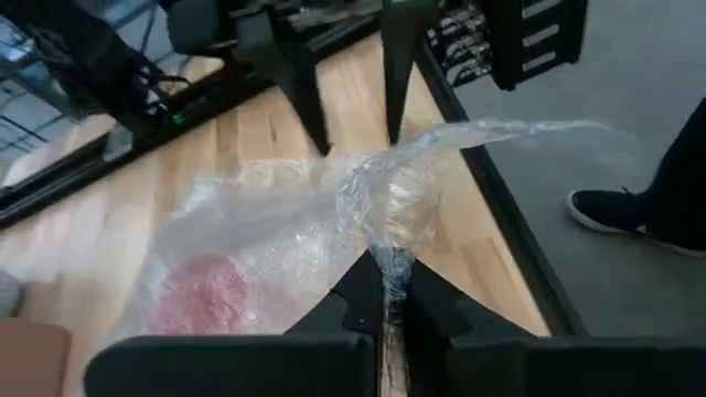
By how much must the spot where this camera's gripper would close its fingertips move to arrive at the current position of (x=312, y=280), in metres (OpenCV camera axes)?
(-0.047, 0.049, 0.198)

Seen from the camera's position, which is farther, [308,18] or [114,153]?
[114,153]

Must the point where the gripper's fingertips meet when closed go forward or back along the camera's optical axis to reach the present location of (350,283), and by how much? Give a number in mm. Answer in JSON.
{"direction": "back", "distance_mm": 30}

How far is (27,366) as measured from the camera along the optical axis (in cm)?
34.4

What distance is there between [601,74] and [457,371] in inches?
51.65

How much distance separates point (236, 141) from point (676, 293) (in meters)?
0.926

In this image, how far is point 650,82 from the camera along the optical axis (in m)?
0.996

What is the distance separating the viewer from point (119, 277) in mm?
412

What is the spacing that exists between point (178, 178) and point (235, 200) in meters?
0.112

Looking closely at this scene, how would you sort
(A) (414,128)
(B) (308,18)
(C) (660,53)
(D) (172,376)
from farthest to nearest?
(C) (660,53) > (A) (414,128) > (B) (308,18) > (D) (172,376)

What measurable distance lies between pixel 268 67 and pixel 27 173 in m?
0.681

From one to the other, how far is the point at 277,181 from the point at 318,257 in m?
0.113

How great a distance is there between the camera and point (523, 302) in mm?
237

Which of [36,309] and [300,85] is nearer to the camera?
[300,85]

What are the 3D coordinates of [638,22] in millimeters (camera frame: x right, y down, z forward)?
(879, -559, 1101)

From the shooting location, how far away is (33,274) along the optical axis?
48.5 centimetres

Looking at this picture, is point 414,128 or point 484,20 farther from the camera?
point 484,20

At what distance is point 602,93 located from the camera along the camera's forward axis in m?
1.036

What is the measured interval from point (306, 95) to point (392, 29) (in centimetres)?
6.8

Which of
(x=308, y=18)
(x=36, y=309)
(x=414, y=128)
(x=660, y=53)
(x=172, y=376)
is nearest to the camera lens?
(x=172, y=376)

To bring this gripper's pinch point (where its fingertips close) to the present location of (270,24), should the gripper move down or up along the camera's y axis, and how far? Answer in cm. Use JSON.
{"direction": "up", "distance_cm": 12.0}

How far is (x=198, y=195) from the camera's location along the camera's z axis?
42.1 centimetres

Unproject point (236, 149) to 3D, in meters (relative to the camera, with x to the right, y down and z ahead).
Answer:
(-0.147, -0.065, 0.440)

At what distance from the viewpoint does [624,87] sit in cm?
101.8

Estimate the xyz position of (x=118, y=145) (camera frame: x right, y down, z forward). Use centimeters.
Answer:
(-34.1, -8.2, 50.8)

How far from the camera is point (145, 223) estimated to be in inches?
17.37

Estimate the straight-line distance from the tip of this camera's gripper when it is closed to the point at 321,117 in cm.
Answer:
15.3
